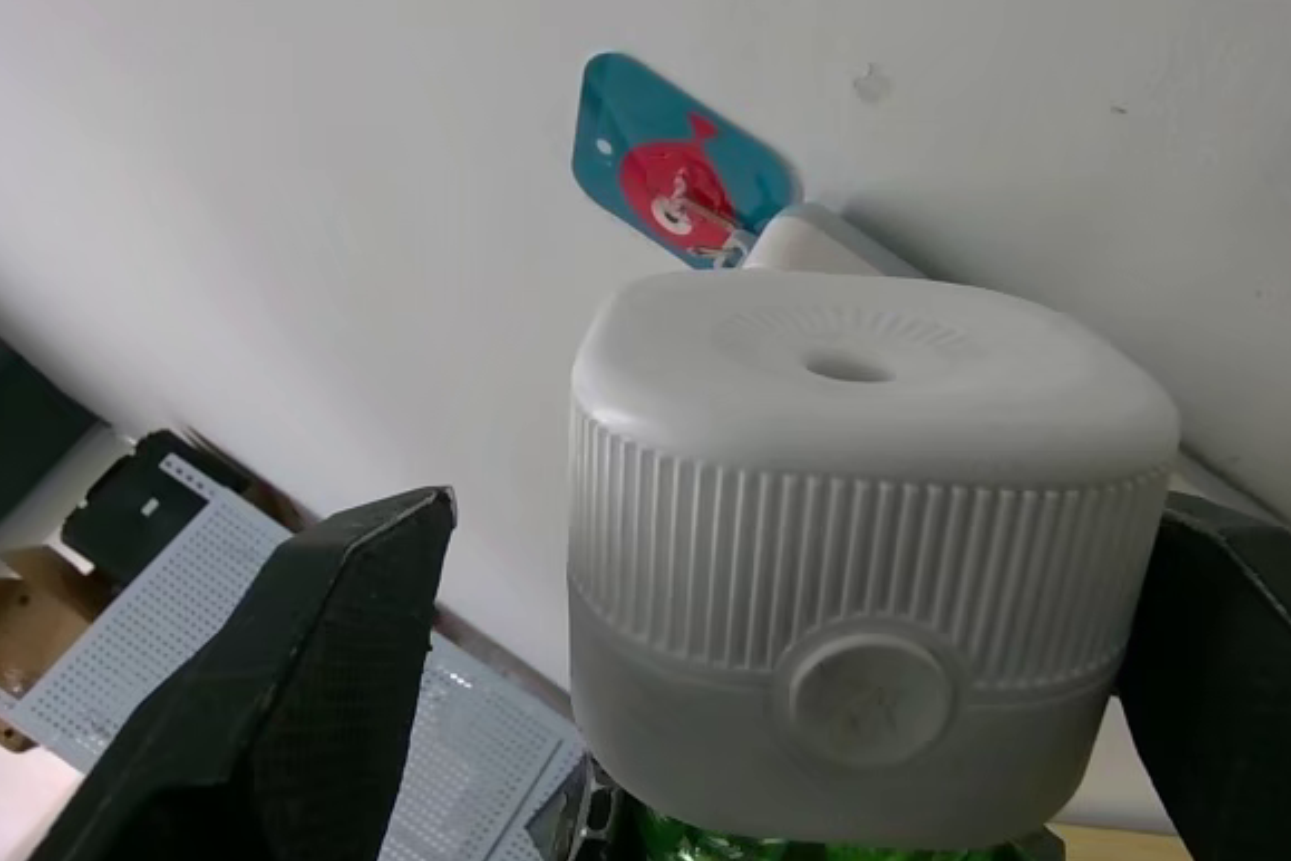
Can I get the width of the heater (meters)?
0.050 m
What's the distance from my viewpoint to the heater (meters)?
0.067 m
